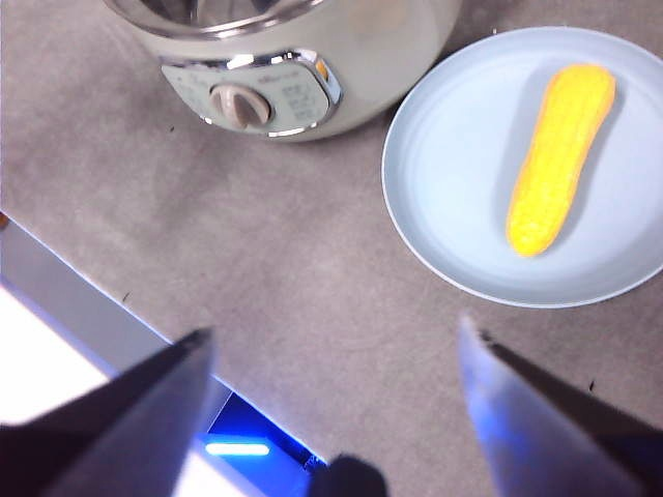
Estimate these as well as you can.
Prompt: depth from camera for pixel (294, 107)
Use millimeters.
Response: That's 305 mm.

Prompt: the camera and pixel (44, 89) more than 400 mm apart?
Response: Yes.

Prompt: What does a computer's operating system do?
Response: It manages the computer's hardware and lets other programs run.

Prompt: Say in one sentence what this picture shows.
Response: A gripper's camera looks down at a grey-brown surface with a yellow corn-like object on a pale plate and a cream-coloured pot with a dial beside it.

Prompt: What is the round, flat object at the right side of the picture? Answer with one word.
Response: Plate

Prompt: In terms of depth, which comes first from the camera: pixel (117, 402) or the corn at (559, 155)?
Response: Pixel (117, 402) is closer.

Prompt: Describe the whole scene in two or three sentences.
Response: A grey-brown surface holds a round pale blue-grey plate with a long yellow object that looks like corn, and next to it is a cream pot-like appliance with a control knob. Blurry dark gripper fingers reach in from the bottom of the view. Past the edge of the surface, at the lower left, there is a bright white area and a glowing blue light.

